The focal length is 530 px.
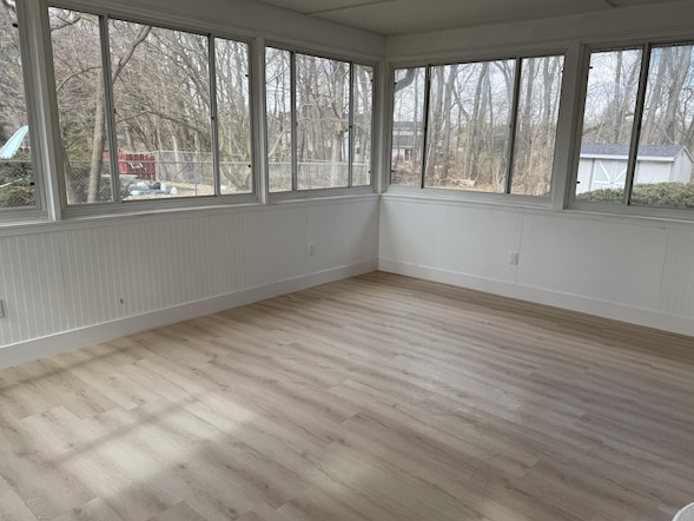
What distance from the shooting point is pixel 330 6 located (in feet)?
14.9

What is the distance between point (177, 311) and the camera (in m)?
4.33

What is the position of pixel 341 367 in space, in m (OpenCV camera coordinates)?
(-0.04, 0.72, 3.56)

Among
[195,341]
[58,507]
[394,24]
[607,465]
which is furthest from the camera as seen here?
[394,24]

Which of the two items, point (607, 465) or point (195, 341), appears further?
point (195, 341)

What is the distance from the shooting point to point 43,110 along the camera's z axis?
3.40 meters

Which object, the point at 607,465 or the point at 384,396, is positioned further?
the point at 384,396

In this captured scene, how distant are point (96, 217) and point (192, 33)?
1661 millimetres

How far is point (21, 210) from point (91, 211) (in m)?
0.44

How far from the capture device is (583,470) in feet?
8.17

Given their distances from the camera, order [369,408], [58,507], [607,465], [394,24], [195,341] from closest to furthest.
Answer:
[58,507], [607,465], [369,408], [195,341], [394,24]

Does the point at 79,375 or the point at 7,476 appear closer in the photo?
the point at 7,476

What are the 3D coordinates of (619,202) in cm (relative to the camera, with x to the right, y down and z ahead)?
(239, -51, 466)

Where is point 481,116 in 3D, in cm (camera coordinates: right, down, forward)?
(135, -145, 534)

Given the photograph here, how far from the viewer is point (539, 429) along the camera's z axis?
2.84 meters

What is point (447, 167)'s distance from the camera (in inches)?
224

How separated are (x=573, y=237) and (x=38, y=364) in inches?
174

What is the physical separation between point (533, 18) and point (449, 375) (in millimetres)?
3331

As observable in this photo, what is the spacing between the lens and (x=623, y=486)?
7.82 ft

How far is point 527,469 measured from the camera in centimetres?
248

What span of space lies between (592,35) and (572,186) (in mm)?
1284

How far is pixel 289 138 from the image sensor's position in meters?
5.09

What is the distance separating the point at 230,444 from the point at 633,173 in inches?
156
